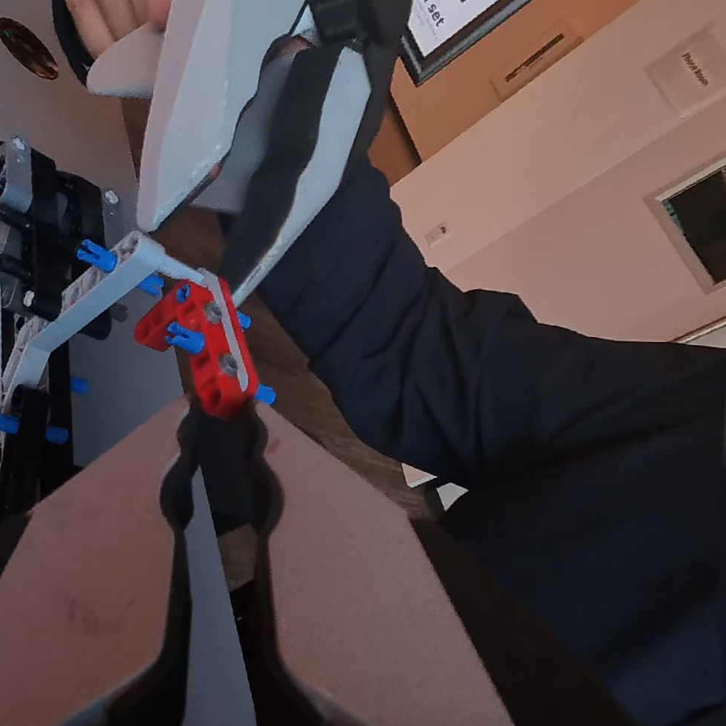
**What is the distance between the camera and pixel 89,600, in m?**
0.070m

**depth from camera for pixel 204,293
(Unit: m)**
0.151m

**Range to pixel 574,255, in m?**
2.716m

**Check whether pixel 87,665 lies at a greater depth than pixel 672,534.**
no

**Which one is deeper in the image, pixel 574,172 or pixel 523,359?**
pixel 574,172

